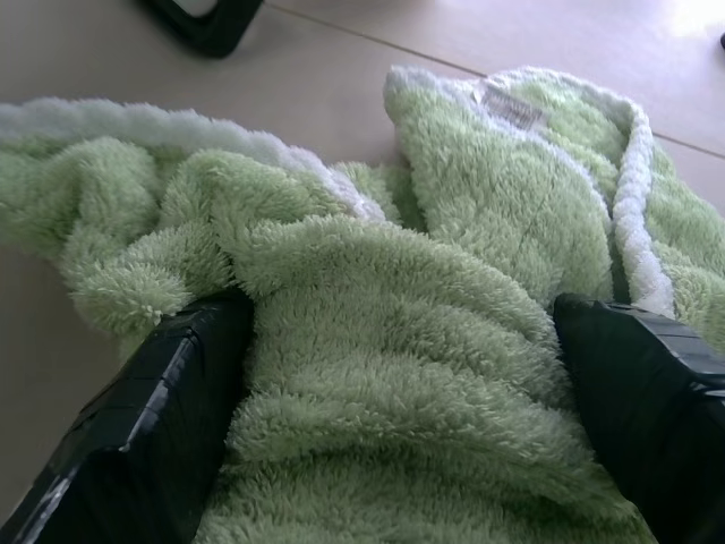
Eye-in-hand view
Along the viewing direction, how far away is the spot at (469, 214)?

Approximately 10.2 cm.

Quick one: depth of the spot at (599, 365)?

Approximately 7.7 cm.

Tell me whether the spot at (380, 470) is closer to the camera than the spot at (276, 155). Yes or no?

Yes.

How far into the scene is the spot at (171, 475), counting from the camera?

Approximately 6.0 cm.

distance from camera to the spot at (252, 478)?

Approximately 7.1 cm.

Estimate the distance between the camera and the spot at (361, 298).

Approximately 8.2 cm.

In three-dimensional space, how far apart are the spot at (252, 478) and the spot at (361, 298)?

Approximately 3.5 cm.

